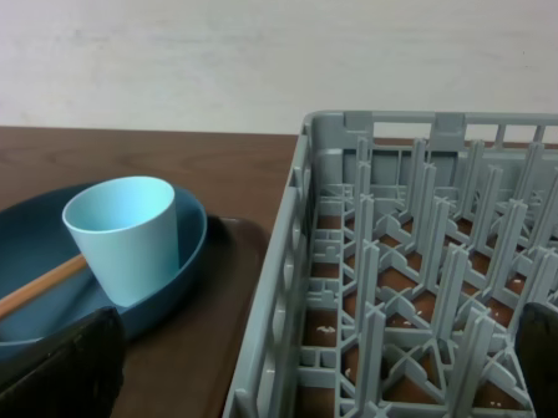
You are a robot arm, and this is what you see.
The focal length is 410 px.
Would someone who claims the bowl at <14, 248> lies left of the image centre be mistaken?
no
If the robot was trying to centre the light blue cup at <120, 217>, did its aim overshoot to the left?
no
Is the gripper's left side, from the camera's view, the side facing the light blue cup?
yes
